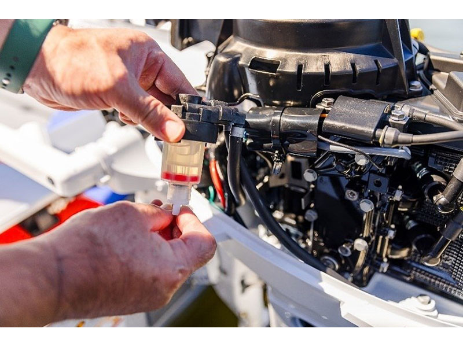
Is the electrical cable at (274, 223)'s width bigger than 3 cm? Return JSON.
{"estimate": false}
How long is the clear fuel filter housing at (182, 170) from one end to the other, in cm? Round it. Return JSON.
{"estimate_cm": 8}
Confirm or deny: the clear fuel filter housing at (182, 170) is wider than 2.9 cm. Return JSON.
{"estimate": true}
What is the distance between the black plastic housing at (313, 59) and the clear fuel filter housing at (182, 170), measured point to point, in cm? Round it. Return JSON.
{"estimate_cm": 20}
